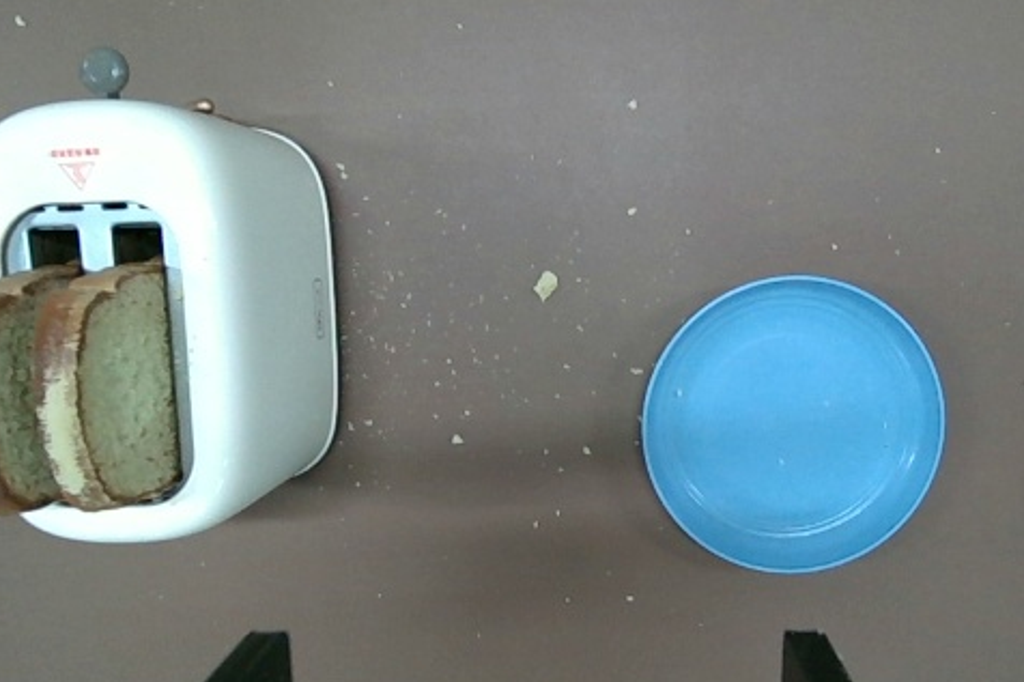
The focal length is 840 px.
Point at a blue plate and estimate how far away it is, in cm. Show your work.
Position in the image: (792, 409)
Endpoints: (644, 423), (943, 423)
Span in pixels = 943 - 644 = 299 px
Real span: about 19.7 cm
Depth = focal length * real span / span in pixels = 840 * 19.7 / 299 = 55.3 cm
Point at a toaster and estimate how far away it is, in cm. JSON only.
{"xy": [100, 183], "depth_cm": 39.9}
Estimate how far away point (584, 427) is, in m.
0.57
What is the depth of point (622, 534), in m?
0.58
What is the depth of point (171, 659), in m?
0.59
